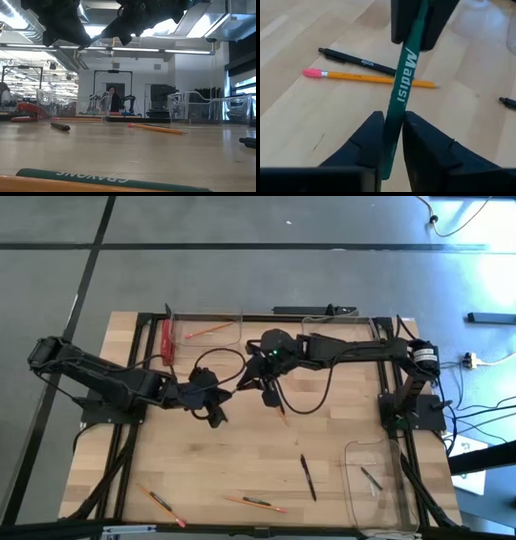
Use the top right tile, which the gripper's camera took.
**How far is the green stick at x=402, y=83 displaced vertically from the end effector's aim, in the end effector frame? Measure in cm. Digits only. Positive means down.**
-2.3

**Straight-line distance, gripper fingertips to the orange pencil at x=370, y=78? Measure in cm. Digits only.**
22.4

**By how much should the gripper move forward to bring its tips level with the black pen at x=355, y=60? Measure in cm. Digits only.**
23.5

